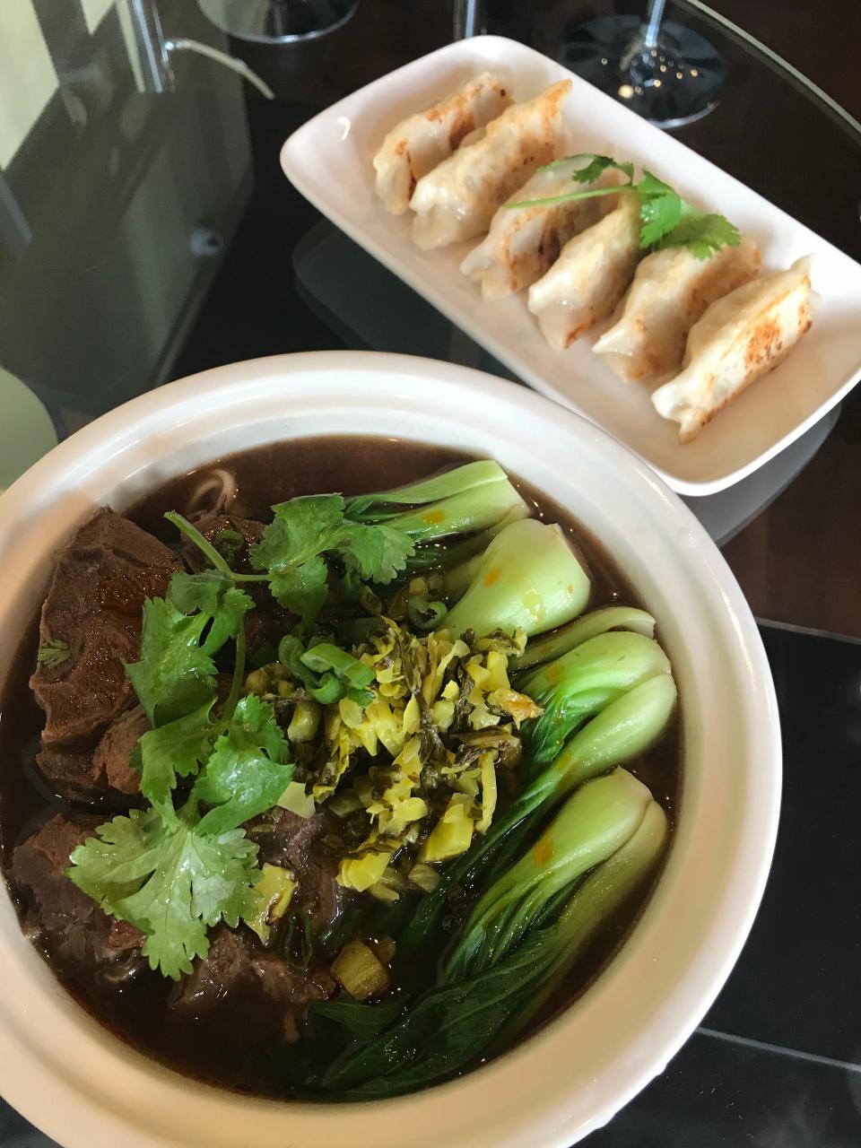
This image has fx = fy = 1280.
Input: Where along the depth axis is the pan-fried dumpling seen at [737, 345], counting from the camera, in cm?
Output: 49.0 cm.
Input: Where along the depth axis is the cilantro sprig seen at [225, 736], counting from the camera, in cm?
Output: 33.4 cm.
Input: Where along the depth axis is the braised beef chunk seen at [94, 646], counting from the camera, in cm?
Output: 37.5 cm.
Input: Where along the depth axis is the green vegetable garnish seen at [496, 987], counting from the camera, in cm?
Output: 35.5 cm.
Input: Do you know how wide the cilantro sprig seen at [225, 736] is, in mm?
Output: 71 mm.
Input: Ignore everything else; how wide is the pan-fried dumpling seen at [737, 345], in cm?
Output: 3.2 cm.
